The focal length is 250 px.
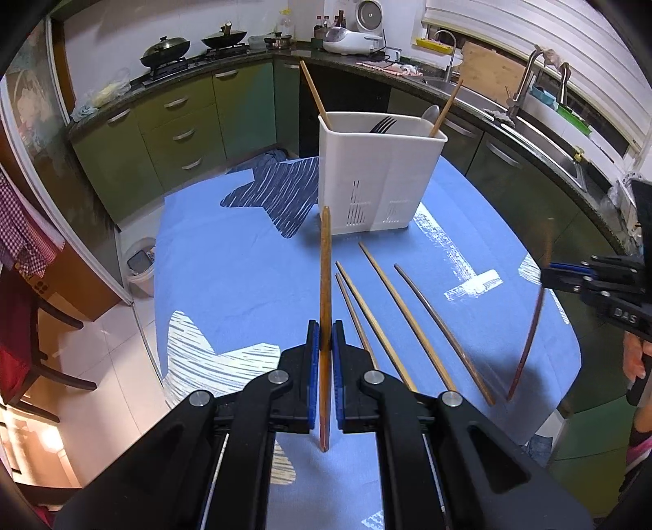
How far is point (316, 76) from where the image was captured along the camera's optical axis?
3.298ft

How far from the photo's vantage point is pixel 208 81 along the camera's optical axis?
1.013 m

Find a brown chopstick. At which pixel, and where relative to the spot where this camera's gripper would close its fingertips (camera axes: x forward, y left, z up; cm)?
[325,285], offset (0.7, -0.1, 2.4)

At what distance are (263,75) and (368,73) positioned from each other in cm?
79.2

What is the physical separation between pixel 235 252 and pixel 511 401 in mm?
426

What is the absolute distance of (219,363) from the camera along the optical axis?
24.4 centimetres

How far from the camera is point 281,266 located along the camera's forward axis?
319 millimetres

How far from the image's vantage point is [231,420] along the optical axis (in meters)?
0.062

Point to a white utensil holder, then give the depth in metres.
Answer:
(375, 175), 0.270 metres

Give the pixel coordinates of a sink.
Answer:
(543, 139)

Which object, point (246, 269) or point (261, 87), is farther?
point (261, 87)

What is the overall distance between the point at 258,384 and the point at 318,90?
1.377 metres

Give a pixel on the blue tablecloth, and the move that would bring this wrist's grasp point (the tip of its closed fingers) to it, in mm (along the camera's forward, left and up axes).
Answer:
(228, 277), offset (175, 122, 21)

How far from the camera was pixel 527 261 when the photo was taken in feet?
1.156

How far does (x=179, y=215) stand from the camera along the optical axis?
0.367 meters

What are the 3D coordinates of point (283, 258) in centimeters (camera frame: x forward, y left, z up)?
(32.7, 5.3, 1.1)

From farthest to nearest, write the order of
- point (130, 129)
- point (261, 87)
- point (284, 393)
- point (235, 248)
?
point (261, 87), point (130, 129), point (235, 248), point (284, 393)

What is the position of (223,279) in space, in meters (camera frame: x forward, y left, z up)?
(0.304, 0.130, -0.016)

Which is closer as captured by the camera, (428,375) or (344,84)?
(428,375)

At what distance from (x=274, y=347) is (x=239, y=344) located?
1.56 inches

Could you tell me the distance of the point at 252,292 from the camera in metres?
0.296
